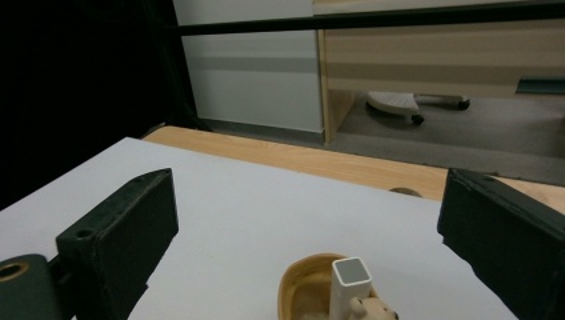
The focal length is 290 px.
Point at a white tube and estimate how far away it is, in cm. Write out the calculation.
Pixel: (352, 280)
Edges: (331, 288), (371, 288)
Apparent size = 371 - 331 = 40 px
Real size: about 2.4 cm
Distance from the camera = focal length * real size / apparent size = 290 * 2.4 / 40 = 17.4 cm
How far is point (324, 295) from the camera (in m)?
0.222
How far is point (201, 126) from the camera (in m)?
1.637
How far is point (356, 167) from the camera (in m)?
0.452
